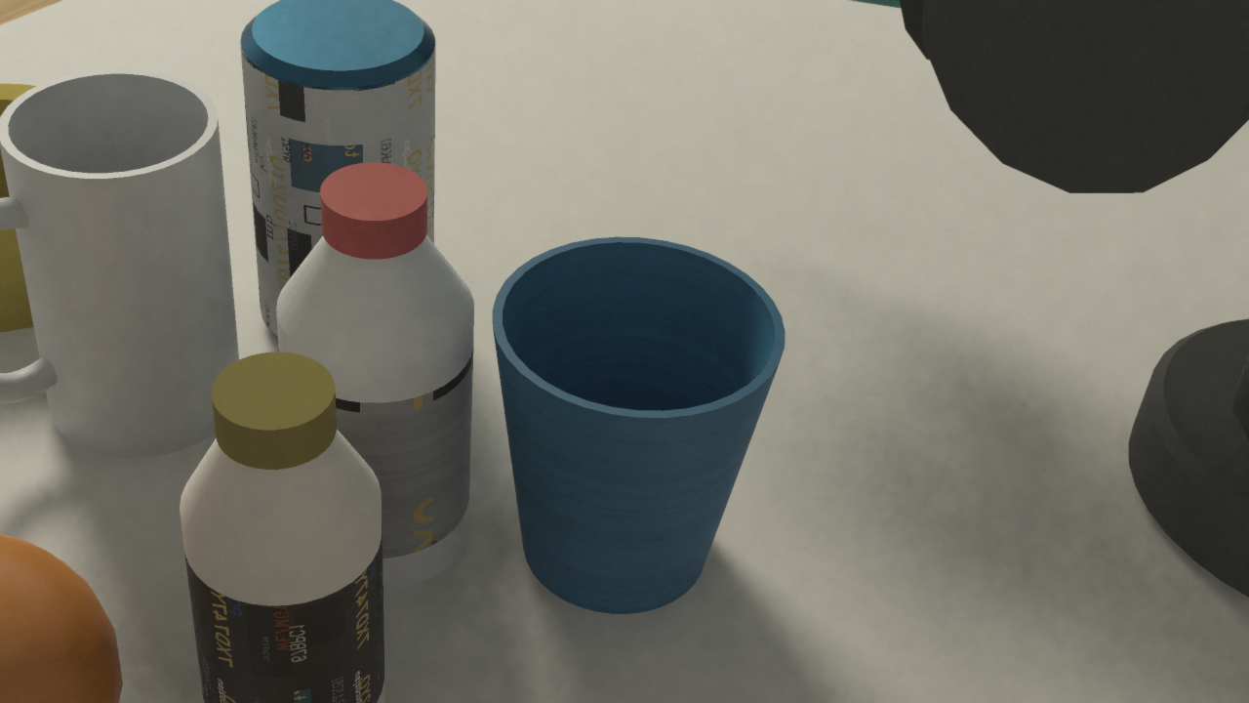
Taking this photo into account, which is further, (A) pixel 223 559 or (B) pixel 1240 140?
(B) pixel 1240 140

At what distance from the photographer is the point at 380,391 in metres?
0.462

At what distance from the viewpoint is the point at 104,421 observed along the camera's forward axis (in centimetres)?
54.2

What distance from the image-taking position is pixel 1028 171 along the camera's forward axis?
1.618 ft

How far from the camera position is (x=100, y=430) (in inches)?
21.47

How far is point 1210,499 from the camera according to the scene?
536mm

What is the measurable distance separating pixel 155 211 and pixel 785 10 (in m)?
0.452

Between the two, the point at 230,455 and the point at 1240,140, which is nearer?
the point at 230,455

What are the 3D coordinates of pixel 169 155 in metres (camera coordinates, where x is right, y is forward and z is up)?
(-0.156, 0.549, 0.067)

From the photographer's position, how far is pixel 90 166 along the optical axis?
548mm

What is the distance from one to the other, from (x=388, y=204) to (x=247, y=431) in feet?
0.294

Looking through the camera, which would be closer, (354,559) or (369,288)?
(354,559)

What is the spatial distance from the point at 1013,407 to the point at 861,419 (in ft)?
0.201

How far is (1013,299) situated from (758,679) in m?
0.242

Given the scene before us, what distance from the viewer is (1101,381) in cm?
63.0

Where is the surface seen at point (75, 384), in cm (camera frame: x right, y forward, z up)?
(-18.3, 53.5, -1.1)

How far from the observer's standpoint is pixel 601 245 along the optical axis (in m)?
0.510

